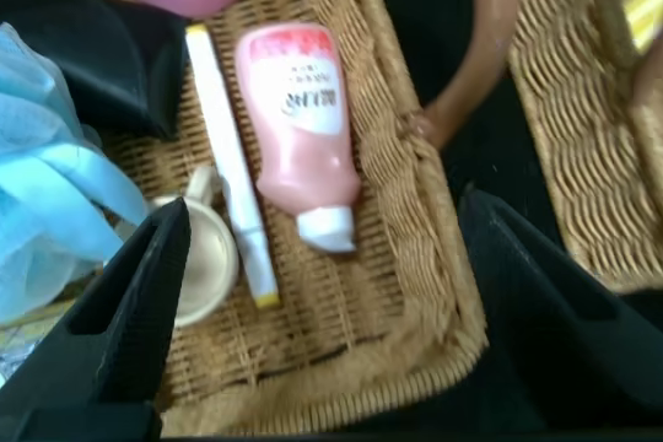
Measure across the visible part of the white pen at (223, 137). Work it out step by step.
Physical size ~ 15.8 cm
Edge pixels: (194, 25), (268, 305)
Size in pixels = sqrt((268 - 194)**2 + (305 - 25)**2) = 290 px
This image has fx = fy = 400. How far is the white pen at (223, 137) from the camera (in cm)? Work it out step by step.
Distance = focal length * physical size / size in pixels = 400 * 15.8 / 290 = 21.8 cm
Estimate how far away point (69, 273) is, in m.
0.161
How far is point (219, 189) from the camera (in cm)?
20.1
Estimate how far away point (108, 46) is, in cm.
19.0
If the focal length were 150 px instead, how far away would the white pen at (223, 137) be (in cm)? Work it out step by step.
Distance = focal length * physical size / size in pixels = 150 * 15.8 / 290 = 8.2 cm
